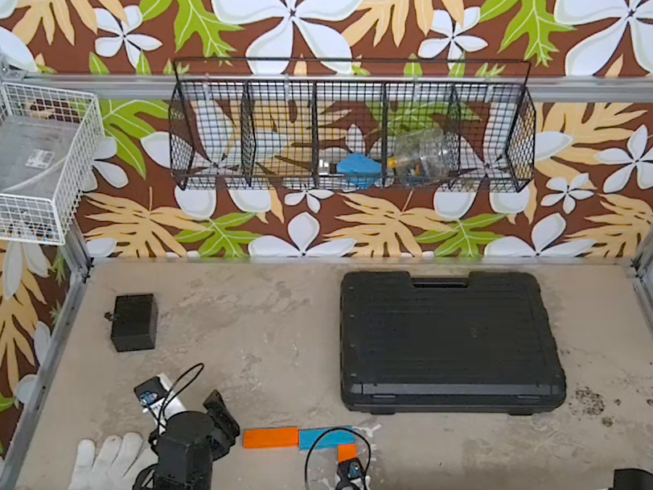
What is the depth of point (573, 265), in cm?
125.7
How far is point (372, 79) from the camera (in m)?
0.94
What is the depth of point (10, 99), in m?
0.94
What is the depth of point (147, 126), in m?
1.03
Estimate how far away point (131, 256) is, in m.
1.27
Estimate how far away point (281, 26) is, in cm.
89.3
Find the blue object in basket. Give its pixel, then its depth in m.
(360, 170), 0.964 m
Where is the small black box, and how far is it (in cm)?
(133, 318), 108.7 cm
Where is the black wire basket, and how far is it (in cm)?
(248, 123), 97.8 cm
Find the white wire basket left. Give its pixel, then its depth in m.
(10, 170), 0.861 m
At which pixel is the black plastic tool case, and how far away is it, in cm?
(481, 341), 100.8 cm
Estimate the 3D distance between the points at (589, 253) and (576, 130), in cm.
33.1
